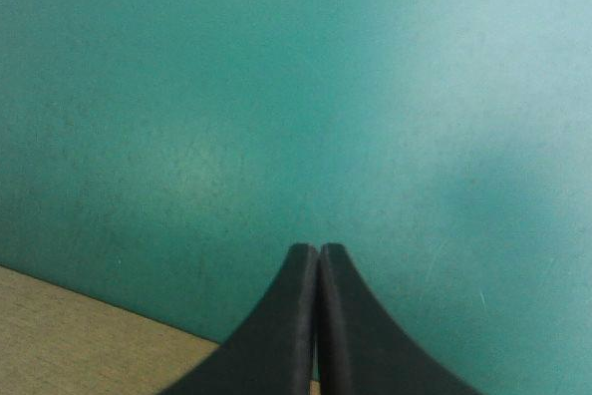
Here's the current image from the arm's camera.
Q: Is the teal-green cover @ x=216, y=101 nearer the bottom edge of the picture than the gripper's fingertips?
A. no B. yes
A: A
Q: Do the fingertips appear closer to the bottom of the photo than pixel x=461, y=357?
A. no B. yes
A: A
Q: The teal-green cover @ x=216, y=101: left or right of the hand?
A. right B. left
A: B
